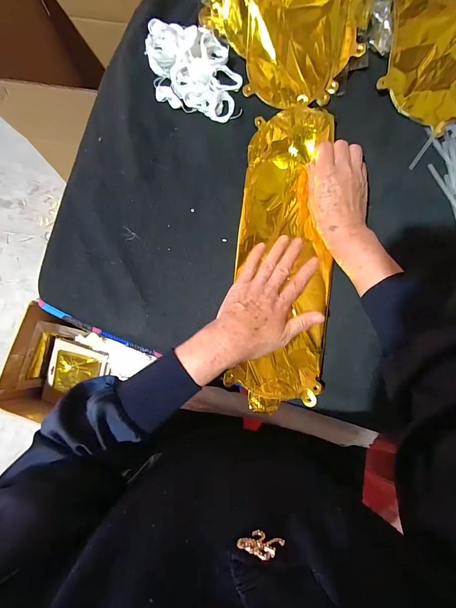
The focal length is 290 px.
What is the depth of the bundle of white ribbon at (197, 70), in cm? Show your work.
Edges: (150, 20), (238, 117)
True size ≈ 18.5 cm
Apparent size = √((238 - 150)² + (117 - 20)²) = 131 px
Depth = focal length · true size / apparent size = 290 · 18.5 / 131 = 41.0 cm
